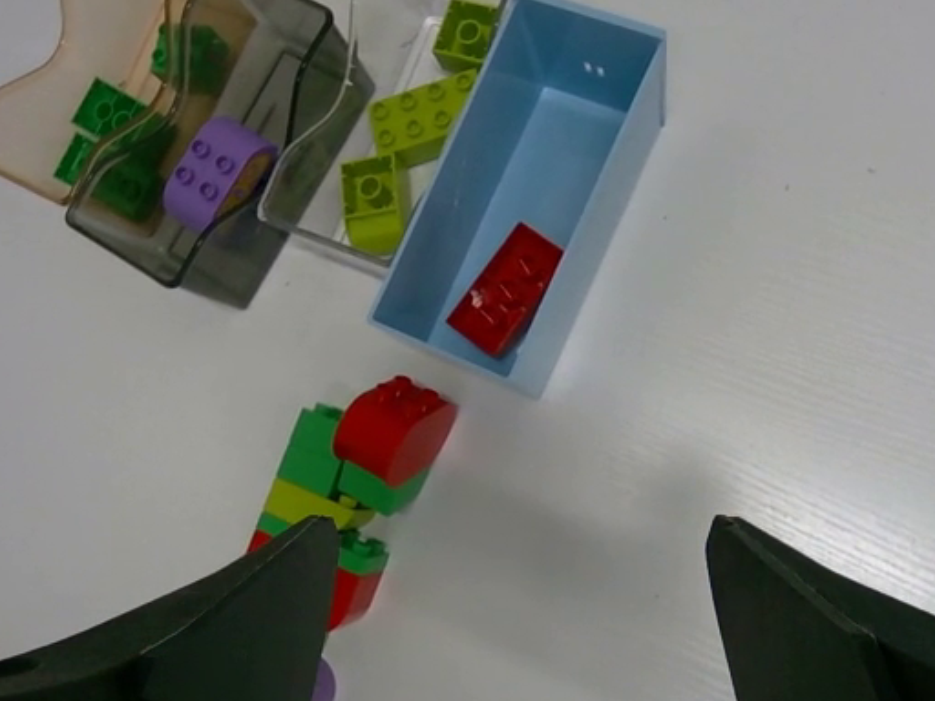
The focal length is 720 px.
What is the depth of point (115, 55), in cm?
43.5
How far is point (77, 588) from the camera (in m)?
0.422
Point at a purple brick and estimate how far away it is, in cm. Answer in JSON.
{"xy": [225, 159], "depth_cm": 36.8}
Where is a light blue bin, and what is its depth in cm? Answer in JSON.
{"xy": [554, 136], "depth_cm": 38.7}
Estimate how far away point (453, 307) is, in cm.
36.3
